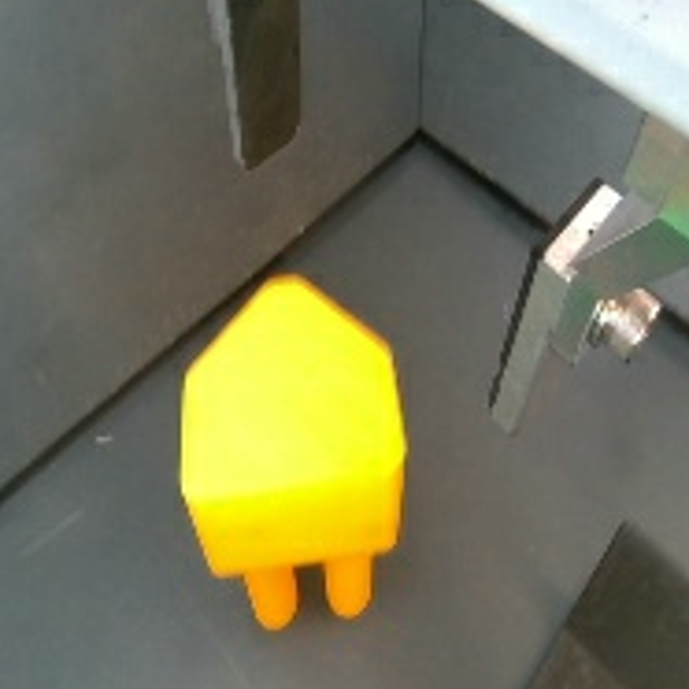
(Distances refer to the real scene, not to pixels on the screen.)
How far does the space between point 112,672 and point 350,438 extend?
141 millimetres

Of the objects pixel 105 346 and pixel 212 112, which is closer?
pixel 105 346

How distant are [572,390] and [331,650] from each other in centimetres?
15.4

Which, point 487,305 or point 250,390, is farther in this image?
point 487,305

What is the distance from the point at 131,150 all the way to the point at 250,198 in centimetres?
6.5

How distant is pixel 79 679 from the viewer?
0.751 feet

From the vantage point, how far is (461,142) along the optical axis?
0.373m

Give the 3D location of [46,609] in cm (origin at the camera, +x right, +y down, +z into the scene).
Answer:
(-12.7, 8.5, 24.3)

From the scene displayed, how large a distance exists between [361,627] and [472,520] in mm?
62

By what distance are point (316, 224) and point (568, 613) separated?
0.212 meters

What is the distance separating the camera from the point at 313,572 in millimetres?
249

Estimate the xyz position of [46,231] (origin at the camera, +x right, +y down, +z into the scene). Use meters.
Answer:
(-0.140, -0.040, 0.272)

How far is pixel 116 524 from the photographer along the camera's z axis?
0.859 feet

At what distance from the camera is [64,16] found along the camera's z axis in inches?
10.87

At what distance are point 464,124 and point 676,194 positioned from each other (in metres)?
0.291

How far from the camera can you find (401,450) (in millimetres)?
162

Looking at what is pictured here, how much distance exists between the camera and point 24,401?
0.267 metres

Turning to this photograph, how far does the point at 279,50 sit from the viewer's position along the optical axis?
0.513 feet

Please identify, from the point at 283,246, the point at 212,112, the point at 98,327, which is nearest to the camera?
the point at 98,327

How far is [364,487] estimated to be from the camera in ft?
0.528

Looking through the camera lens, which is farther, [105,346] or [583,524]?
[105,346]

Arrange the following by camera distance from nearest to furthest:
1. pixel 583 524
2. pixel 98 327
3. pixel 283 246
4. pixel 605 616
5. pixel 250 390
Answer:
1. pixel 250 390
2. pixel 605 616
3. pixel 583 524
4. pixel 98 327
5. pixel 283 246

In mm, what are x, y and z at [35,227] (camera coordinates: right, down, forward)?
(-144, -41, 269)
